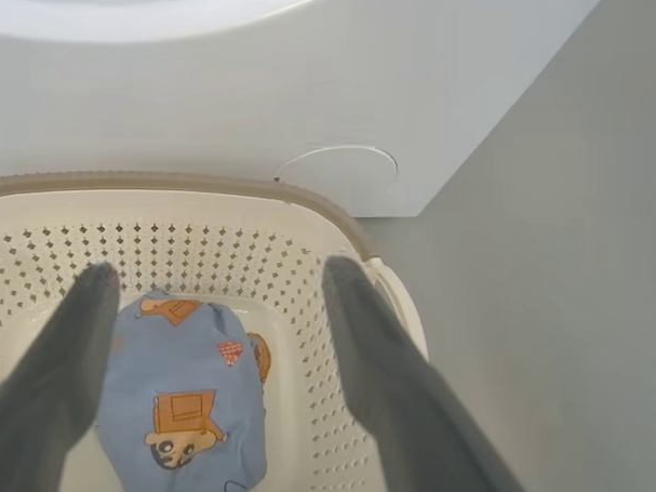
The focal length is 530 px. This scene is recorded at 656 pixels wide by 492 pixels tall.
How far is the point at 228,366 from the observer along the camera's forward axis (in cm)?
36.4

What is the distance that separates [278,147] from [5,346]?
0.254 metres

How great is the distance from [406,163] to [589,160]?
1.107 feet

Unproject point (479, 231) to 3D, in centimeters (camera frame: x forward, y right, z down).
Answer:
(56.4, 14.8, -1.4)

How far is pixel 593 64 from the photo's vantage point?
30.15 inches

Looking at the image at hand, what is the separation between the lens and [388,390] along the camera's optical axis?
3.13 inches

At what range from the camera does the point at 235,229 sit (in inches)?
14.81

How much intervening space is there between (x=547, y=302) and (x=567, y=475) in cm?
15.3

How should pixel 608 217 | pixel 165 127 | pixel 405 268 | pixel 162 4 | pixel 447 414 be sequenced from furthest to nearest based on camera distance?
pixel 608 217
pixel 405 268
pixel 165 127
pixel 162 4
pixel 447 414

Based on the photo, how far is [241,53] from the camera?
0.294 metres

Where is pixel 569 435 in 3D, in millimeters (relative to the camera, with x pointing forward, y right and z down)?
(484, 197, 157)

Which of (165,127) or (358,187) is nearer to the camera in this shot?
(165,127)

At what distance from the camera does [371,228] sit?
524 millimetres

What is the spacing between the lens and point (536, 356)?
0.513 m

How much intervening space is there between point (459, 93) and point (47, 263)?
12.29 inches

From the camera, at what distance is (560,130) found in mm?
678

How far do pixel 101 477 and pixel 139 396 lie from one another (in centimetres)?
6.8

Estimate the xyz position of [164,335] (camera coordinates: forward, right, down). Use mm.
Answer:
(369, -116, 65)

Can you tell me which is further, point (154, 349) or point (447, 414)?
point (154, 349)

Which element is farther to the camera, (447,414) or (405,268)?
(405,268)

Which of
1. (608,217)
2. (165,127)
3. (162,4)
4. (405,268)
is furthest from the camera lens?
(608,217)

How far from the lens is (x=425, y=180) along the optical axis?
1.512ft

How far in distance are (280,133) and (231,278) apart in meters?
0.123
